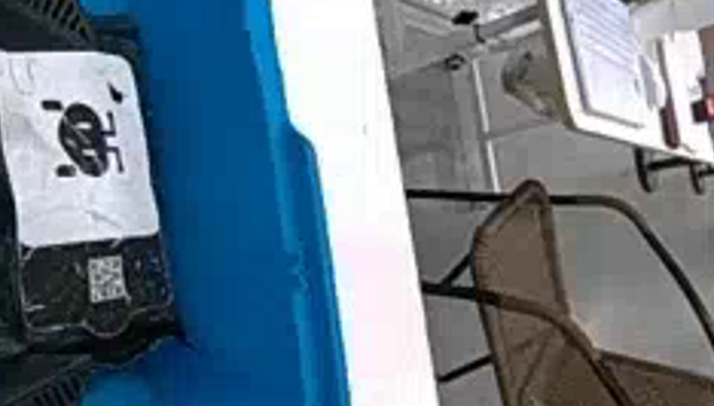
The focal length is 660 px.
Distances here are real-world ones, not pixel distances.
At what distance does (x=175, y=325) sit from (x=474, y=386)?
191.6cm

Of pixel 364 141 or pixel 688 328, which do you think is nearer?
pixel 364 141

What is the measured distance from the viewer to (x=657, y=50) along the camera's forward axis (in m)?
1.471

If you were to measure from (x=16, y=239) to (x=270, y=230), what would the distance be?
8.4cm

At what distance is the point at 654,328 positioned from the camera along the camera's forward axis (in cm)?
401.5

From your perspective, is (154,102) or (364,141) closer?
(154,102)

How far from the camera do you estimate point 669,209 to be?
466.9cm

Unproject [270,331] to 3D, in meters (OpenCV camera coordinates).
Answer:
(-0.032, 0.046, 0.237)

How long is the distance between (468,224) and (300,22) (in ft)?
6.085

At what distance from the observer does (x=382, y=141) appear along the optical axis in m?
0.425

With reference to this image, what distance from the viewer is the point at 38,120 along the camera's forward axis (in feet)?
0.647

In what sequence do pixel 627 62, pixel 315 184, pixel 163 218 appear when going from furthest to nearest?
1. pixel 627 62
2. pixel 163 218
3. pixel 315 184

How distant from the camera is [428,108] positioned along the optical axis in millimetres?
2103

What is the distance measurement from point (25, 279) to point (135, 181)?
5.1 cm

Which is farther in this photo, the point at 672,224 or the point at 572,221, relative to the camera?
the point at 672,224

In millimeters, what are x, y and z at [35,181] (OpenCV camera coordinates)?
(-96, -6, 191)

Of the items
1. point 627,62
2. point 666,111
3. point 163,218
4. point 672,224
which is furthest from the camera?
point 672,224

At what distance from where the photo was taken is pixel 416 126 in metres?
2.017

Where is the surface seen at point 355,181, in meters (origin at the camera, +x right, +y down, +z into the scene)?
(-0.002, -0.013, 0.394)

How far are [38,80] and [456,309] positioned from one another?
1.942 metres

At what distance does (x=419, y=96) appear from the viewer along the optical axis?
207.1cm

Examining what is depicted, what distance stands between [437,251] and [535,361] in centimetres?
60.5

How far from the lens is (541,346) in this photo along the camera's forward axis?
1.509m
